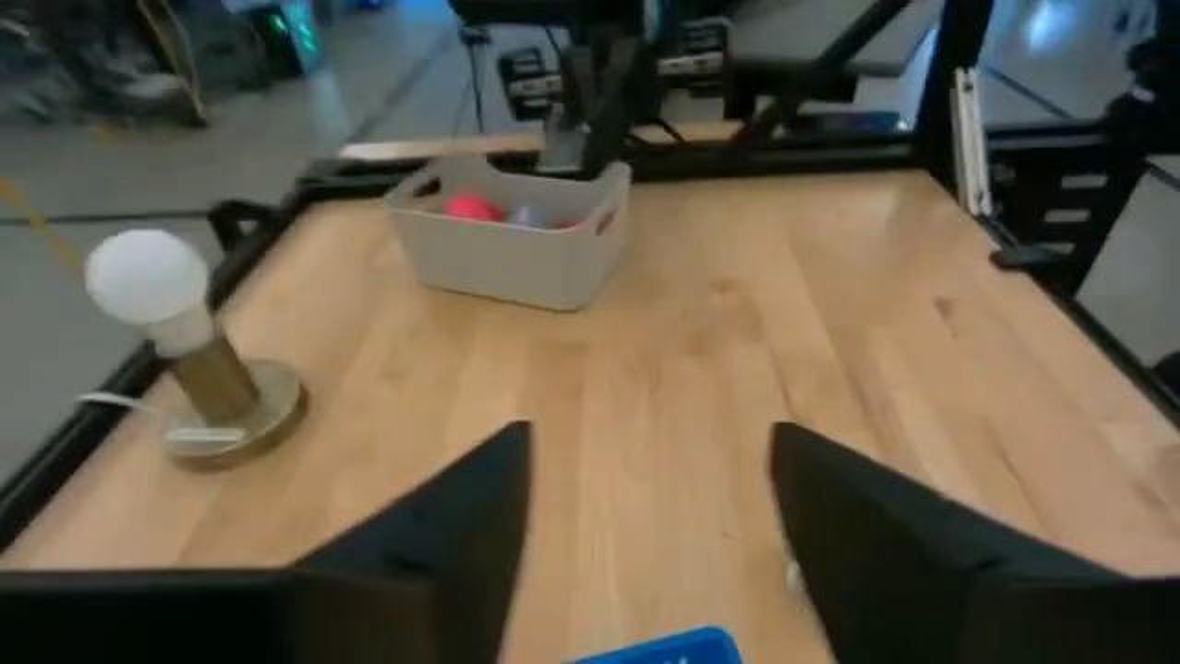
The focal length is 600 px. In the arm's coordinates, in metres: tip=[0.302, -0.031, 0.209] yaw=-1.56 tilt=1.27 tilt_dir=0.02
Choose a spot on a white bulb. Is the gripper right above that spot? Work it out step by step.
White bulb: at (144, 268)
Going straight down, the gripper lands: below the image
Offset right in the image ≈ -0.275 m
Offset up in the image ≈ 0.220 m
Image right, in the arm's axes = (cos(yaw), sin(yaw)) = (cos(-1.56), sin(-1.56)) = (0.011, -1.000)
Image up, in the arm's axes = (-sin(yaw), cos(yaw)) = (1.000, 0.011)
Move = offset right * image right + offset up * image up = -0.275 * (0.011, -1.000) + 0.220 * (1.000, 0.011) = (0.217, 0.277) m
New position = tip + move = (0.302, -0.031) + (0.217, 0.277) = (0.519, 0.246) m
Distance to move = sqrt(0.217^2 + 0.277^2) = 0.352 m
Lined up (within 0.02 m)? 0.352 >= 0.02, so no
